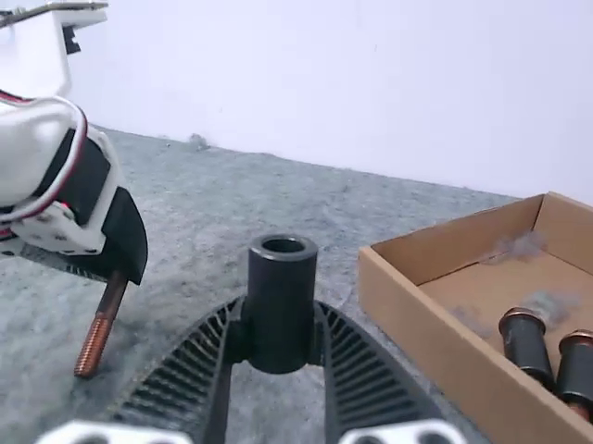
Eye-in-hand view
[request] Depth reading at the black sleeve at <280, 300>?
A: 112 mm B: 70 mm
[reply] A
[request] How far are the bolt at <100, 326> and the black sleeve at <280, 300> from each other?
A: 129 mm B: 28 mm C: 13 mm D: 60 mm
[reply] A
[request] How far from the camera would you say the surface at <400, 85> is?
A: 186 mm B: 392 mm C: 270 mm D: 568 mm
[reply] B
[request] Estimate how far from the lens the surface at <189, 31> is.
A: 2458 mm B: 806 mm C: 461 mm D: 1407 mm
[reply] C
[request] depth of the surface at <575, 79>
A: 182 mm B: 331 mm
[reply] B
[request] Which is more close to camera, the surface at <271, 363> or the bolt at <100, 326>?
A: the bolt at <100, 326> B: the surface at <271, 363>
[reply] B
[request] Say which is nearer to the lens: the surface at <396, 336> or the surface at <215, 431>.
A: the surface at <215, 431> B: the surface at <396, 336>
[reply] A
